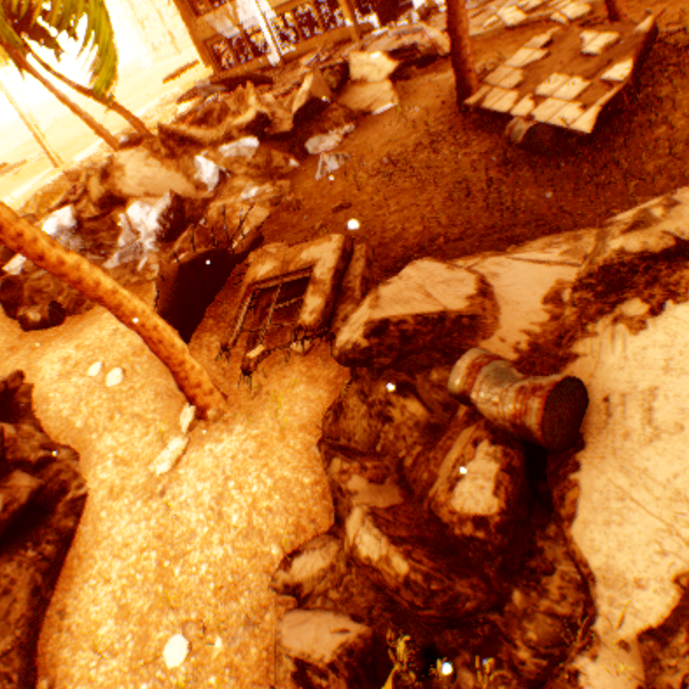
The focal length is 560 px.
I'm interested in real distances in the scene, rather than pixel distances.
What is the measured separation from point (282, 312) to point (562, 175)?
16.5 ft

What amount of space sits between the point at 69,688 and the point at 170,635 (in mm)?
1058

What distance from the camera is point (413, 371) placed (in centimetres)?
567

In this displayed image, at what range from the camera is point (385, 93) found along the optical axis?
1441cm

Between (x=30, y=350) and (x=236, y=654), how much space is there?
808cm

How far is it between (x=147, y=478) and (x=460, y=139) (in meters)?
9.02

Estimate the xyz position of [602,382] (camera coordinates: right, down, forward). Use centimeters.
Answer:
(182, 25, 438)

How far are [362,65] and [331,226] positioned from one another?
7.23 metres

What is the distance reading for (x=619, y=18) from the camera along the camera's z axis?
11274mm

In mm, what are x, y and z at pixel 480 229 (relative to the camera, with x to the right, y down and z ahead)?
(2007, -1783, 8822)

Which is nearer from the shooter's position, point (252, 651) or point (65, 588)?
point (252, 651)

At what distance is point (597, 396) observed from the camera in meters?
4.37

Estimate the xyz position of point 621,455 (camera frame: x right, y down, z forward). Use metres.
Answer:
(1.79, 0.71, 4.06)

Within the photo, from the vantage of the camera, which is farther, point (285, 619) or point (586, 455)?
point (285, 619)

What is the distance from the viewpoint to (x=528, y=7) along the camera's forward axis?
1657cm

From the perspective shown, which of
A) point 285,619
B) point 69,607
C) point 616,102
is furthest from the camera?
point 616,102

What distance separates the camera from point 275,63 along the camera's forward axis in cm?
2826

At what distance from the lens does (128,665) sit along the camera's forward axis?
17.0 feet

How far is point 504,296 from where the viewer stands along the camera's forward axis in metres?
6.05

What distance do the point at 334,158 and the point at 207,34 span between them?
22216 mm

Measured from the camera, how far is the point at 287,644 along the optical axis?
4.41 m

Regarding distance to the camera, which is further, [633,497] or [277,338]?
[277,338]

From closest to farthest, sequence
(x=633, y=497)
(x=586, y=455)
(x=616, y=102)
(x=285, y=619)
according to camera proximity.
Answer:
(x=633, y=497), (x=586, y=455), (x=285, y=619), (x=616, y=102)
